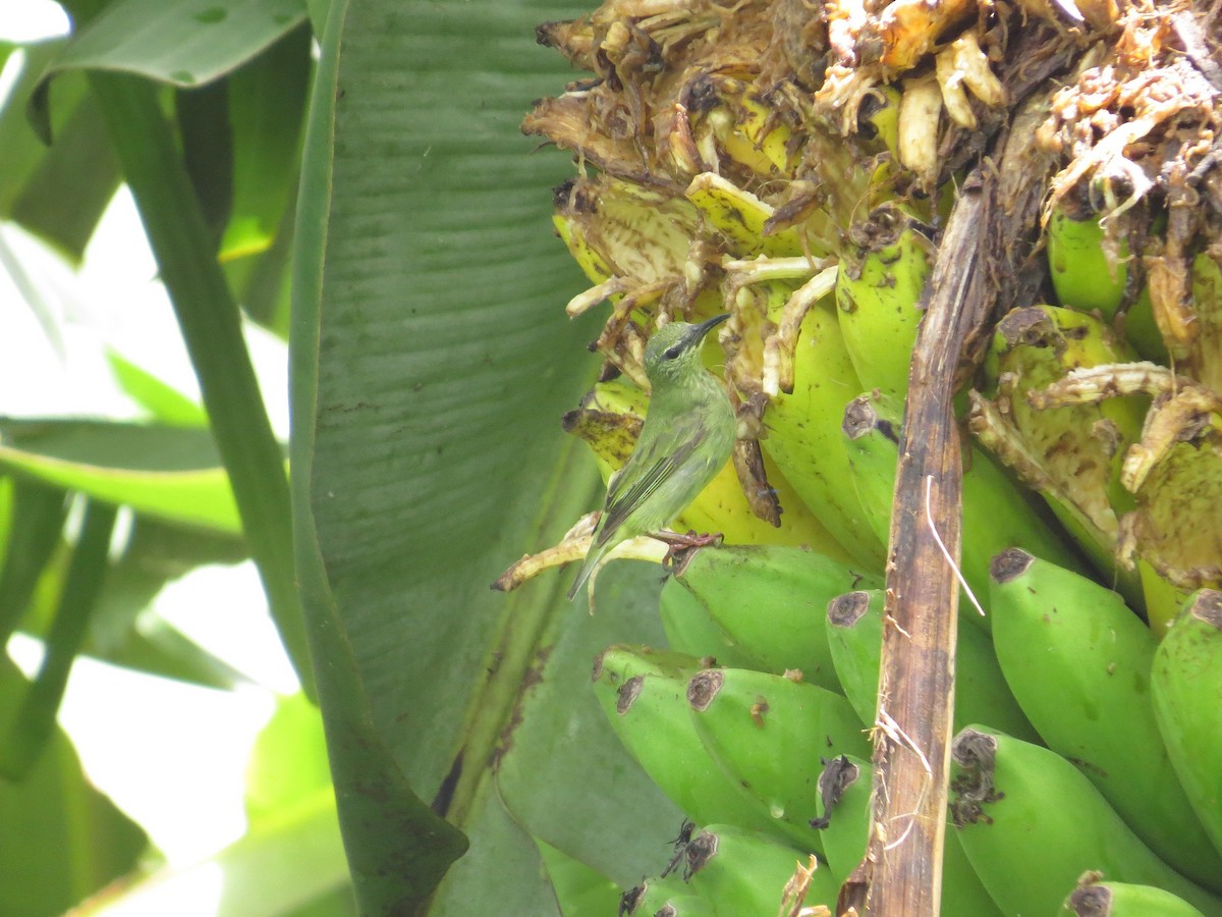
Could you tell me how long the green bird is in the real world?
113 millimetres
Could you tell me whether the yellow-green banana seen at <1062, 430> would fit into a gap 90 millimetres wide?
Yes
Which one is deeper in the image, the yellow-green banana seen at <1062, 430> or the green stem seen at <212, 340>?
The green stem
I'm curious how wide the green bird is.
31 millimetres
Estimate how far from the lens the green bird is.
679 millimetres
